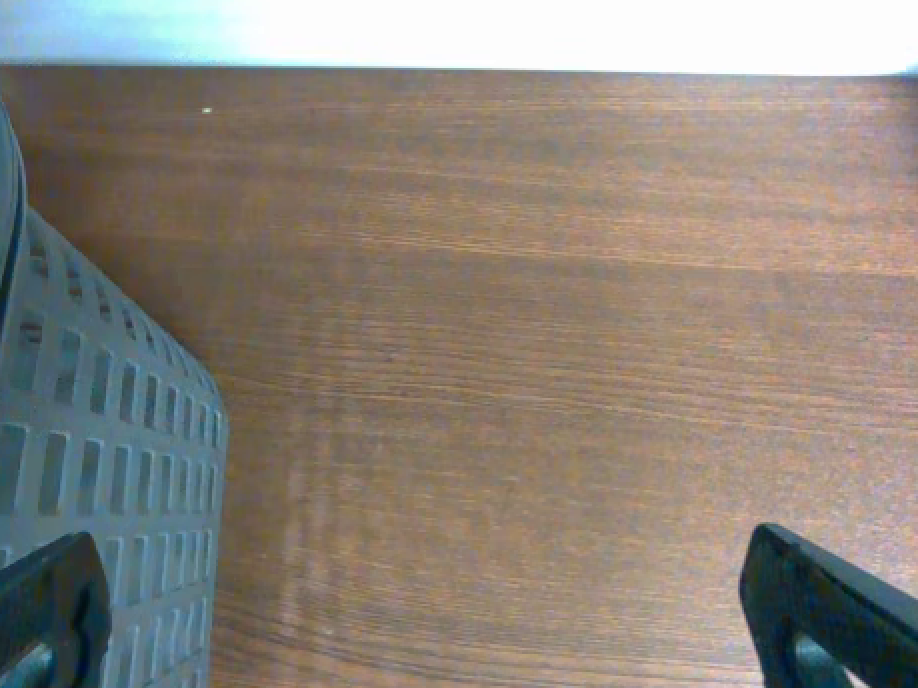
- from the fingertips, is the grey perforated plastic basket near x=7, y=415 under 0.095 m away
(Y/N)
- N.
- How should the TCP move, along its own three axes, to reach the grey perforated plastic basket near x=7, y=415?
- 0.125 m to the left; 0.034 m down; 0.091 m forward.
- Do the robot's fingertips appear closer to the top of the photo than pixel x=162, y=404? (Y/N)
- N.
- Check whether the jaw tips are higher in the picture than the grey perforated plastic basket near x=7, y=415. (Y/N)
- N.
